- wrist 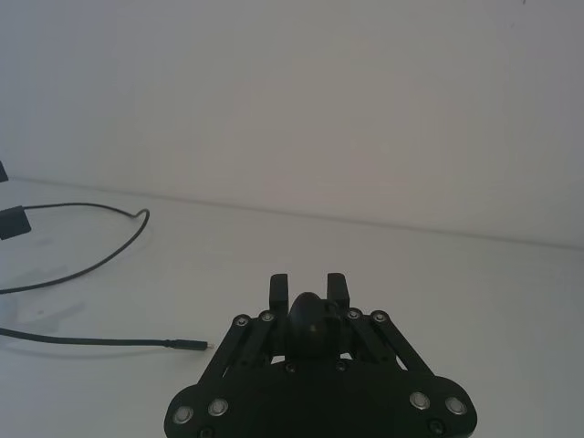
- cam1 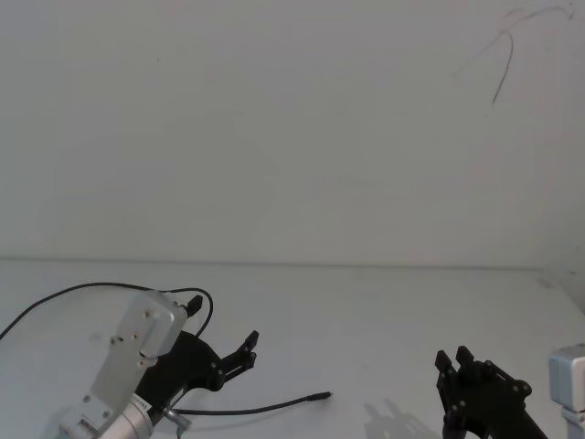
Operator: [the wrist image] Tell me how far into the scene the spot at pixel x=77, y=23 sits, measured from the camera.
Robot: About 19.6 inches from the camera.
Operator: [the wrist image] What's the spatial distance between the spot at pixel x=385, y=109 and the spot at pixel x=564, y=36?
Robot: Around 8.3 inches.
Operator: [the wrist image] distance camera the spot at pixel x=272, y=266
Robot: Roughly 16.1 inches from the viewpoint.
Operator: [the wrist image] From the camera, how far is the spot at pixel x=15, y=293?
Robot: Looks like 13.7 inches.
